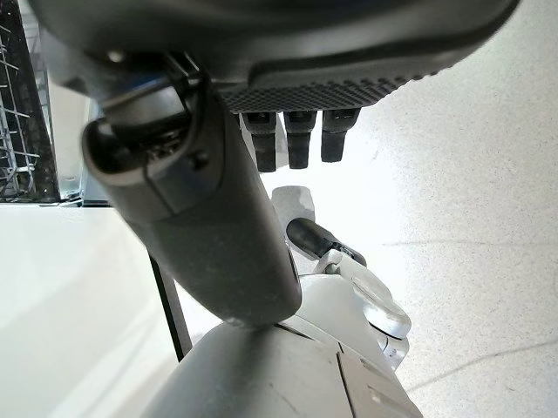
What is the distance between the camera and the spot at <51, 293>? ~40.1 centimeters
How far into the scene is the spot at <473, 77>, counting from the camera? ~57.6 centimeters
The spot at <173, 275> and the spot at <78, 374>: which of them is farther from the lens? the spot at <78, 374>
